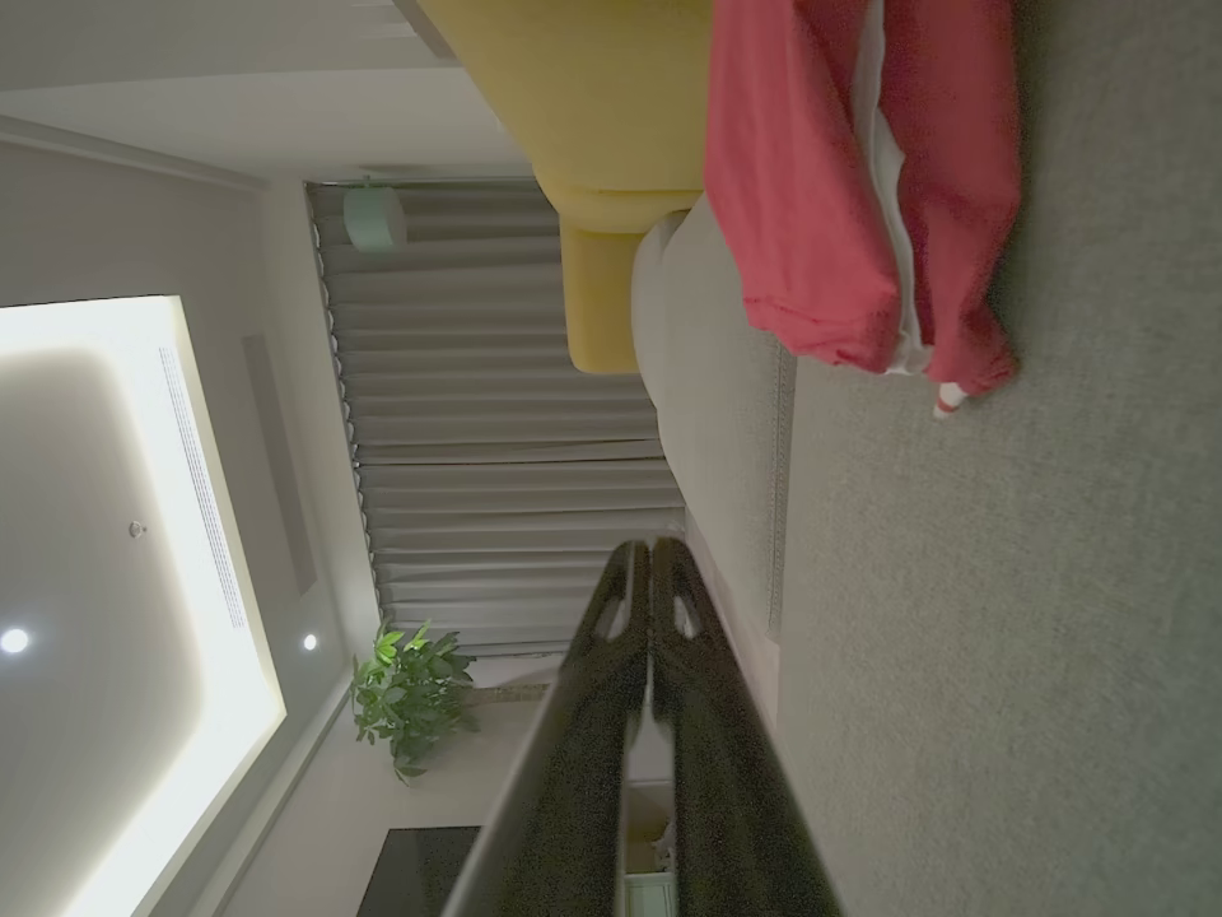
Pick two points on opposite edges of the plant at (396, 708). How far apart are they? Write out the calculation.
Actual span ≈ 72.8 cm
Edges: (358, 740), (464, 654)
Span in pixels = √((464 - 358)² + (740 - 654)²) = 136 px
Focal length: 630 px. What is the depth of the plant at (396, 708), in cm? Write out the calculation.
Distance from the camera = focal length × actual span / span in pixels = 630 × 72.8 / 136 = 337.2 cm
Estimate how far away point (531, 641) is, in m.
4.336
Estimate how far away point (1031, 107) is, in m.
0.157
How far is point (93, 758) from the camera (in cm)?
238.7
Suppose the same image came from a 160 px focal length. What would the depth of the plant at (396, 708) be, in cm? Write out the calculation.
Distance from the camera = focal length × actual span / span in pixels = 160 × 72.8 / 136 = 85.6 cm
